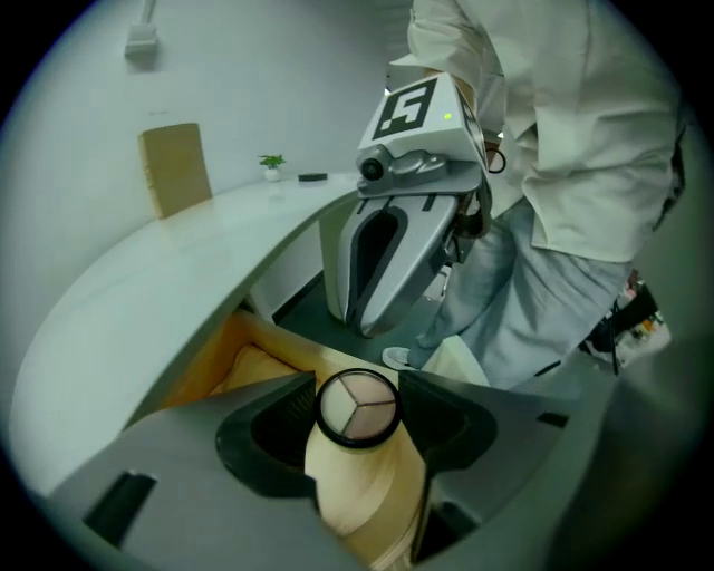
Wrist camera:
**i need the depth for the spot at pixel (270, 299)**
About 88.0 cm

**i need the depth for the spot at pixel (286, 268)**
About 92.2 cm

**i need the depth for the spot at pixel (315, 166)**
About 82.3 cm

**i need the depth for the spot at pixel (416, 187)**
About 10.1 cm

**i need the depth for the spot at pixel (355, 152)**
About 109.8 cm

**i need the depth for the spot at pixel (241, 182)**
About 51.5 cm

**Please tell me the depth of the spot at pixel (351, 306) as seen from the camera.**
About 11.2 cm

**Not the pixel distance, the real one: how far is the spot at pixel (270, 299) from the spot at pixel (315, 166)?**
About 79.8 cm

